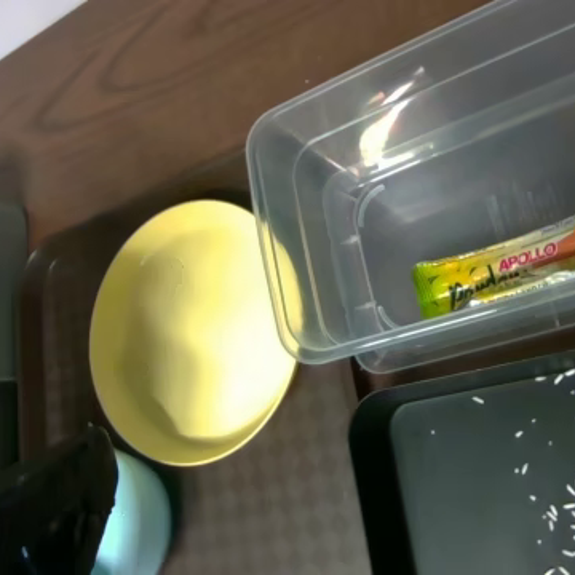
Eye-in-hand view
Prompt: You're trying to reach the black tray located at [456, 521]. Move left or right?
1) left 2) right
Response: 2)

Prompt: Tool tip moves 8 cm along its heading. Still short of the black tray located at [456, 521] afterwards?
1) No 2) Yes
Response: 2)

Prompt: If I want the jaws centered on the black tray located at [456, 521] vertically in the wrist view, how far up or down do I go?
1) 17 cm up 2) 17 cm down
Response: 2)

